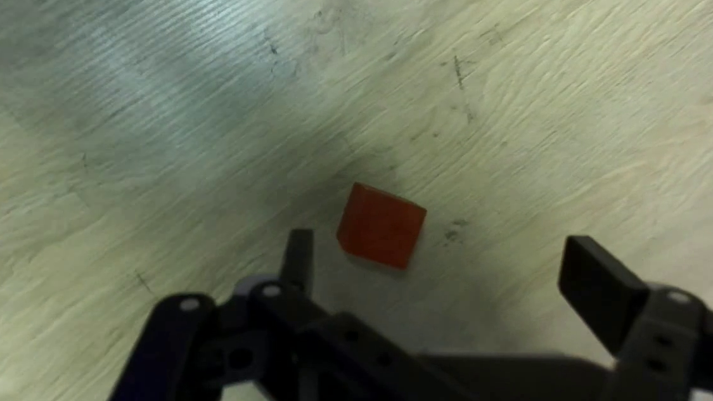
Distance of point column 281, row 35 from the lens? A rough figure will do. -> Somewhere near 28 centimetres.
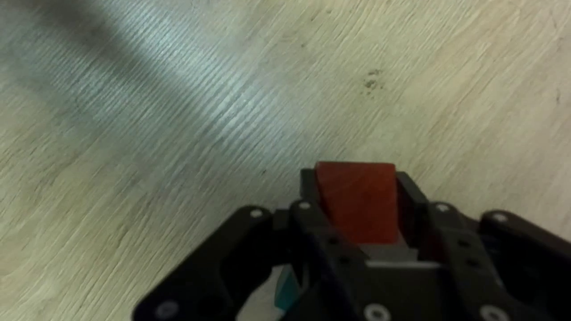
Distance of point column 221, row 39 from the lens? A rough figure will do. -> Somewhere near 26 centimetres.
